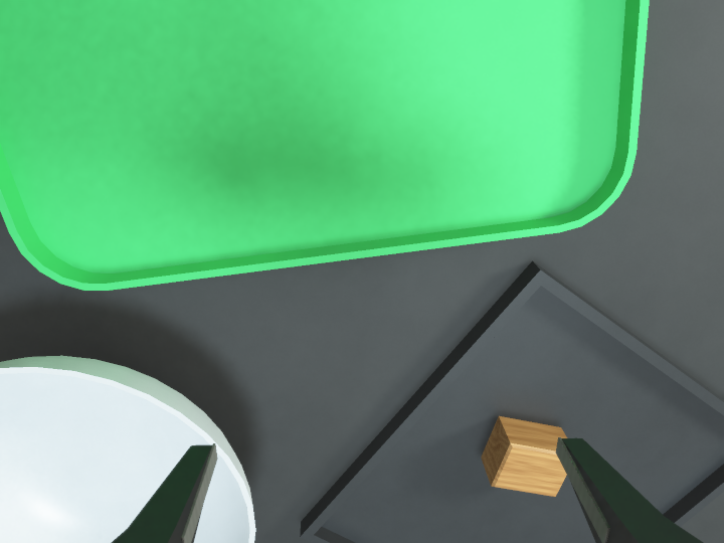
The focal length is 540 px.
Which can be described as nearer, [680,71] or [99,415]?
[680,71]

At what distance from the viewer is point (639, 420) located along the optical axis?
13.22 inches

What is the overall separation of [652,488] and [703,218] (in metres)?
0.186

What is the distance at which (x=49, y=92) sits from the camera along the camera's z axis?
245 millimetres

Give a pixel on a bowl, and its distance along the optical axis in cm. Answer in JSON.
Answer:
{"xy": [103, 454], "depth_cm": 32.5}

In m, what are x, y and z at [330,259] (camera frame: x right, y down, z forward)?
(-0.016, -0.006, 0.270)

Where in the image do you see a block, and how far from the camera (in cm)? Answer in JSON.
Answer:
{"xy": [524, 457], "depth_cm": 30.8}

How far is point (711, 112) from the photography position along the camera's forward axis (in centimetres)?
26.6

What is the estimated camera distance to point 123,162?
0.259 metres

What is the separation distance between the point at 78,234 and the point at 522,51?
23.1 centimetres

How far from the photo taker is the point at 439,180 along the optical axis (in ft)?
0.885

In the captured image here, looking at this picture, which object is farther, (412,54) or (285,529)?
(285,529)

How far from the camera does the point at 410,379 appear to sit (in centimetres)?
31.9

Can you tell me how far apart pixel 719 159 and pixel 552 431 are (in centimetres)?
17.5

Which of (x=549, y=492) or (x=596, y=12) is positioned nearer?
(x=596, y=12)

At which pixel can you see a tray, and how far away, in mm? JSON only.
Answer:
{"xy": [306, 129], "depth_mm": 257}

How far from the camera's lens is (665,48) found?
0.253 metres

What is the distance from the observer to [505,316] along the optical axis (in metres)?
0.291

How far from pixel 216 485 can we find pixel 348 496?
8.0cm

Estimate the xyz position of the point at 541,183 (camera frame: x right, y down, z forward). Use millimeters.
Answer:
(90, -44, 273)
